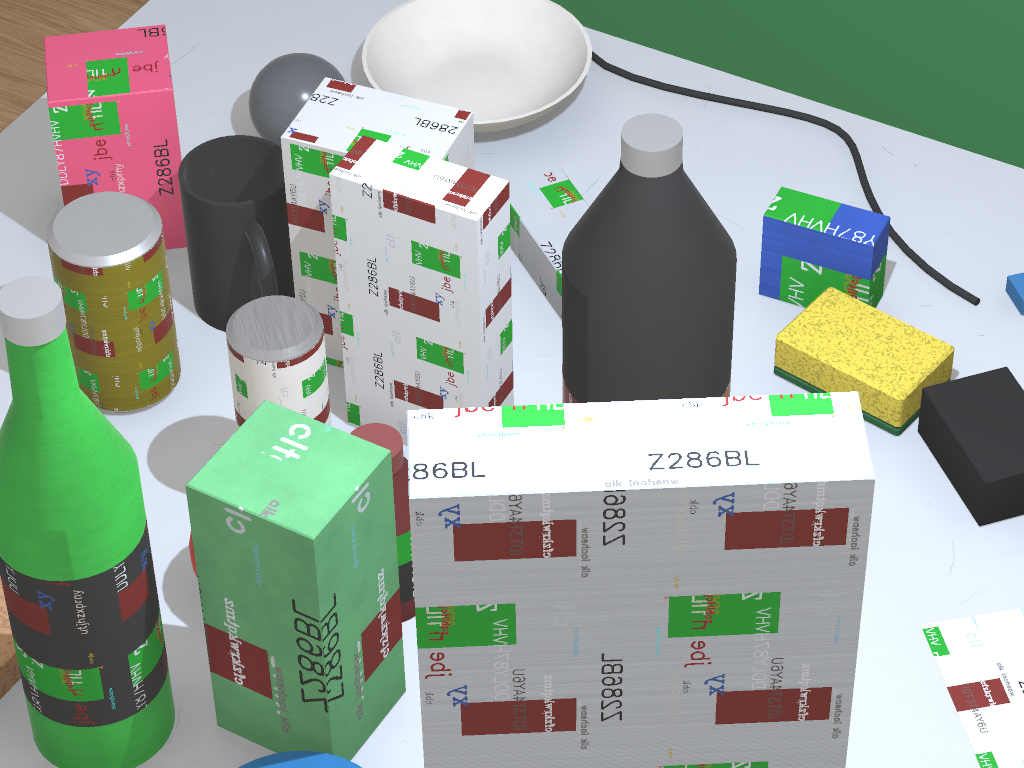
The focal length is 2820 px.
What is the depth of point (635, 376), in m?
1.42
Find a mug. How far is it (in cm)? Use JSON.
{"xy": [235, 225], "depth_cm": 166.9}
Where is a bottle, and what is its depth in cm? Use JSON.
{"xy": [76, 554], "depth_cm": 136.4}
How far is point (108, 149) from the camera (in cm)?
172.6
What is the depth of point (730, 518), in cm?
124.8
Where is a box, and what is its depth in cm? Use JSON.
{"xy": [979, 440], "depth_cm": 159.9}
